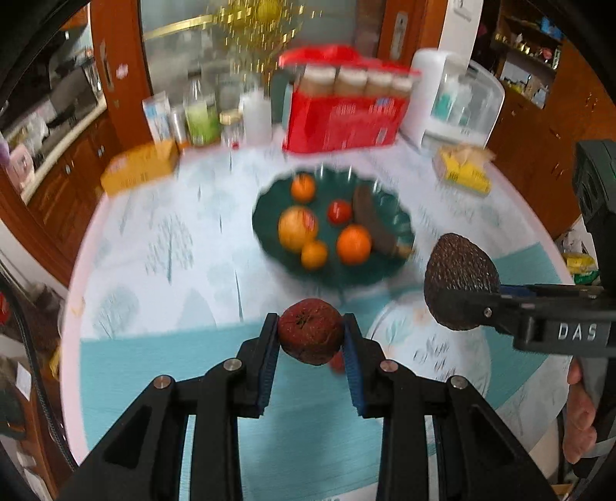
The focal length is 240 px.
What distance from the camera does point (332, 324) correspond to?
0.109m

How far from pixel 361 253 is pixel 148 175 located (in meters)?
0.447

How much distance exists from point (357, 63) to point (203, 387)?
0.494 m

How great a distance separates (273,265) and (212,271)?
85mm

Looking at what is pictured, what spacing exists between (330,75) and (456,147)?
30.7 centimetres

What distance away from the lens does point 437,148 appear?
1.648ft

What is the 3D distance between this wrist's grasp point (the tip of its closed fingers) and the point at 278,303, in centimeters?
15.9

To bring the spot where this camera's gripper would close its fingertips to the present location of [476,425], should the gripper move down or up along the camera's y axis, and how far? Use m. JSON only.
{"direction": "down", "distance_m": 0.016}

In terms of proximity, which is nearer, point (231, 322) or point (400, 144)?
point (231, 322)

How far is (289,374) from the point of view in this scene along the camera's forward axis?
238mm

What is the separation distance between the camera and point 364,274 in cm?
30.1

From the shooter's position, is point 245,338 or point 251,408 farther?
point 245,338

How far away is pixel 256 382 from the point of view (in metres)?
0.070

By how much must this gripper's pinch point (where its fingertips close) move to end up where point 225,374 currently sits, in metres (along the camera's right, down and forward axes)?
(-0.027, 0.003, -0.061)

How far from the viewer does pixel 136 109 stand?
1.253 ft

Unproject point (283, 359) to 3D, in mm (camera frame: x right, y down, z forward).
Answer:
(-25, 109, 247)

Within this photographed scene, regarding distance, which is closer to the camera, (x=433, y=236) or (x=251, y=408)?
(x=251, y=408)

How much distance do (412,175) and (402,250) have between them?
26.0 cm

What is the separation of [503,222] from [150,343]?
2.325ft

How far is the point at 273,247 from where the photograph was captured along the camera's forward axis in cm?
30.6

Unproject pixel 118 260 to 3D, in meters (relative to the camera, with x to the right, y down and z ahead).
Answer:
(-0.311, -0.002, 0.299)

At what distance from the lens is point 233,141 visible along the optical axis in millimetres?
481

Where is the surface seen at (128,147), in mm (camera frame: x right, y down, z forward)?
(-496, -317, 463)

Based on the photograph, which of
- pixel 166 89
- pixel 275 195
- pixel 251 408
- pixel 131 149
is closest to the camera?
pixel 251 408

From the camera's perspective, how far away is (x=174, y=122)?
1.332ft

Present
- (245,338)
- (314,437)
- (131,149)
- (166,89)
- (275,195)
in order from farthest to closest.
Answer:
1. (131,149)
2. (166,89)
3. (275,195)
4. (245,338)
5. (314,437)

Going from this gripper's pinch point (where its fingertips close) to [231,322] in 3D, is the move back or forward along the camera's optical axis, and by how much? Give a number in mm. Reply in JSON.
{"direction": "forward", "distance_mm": 135}
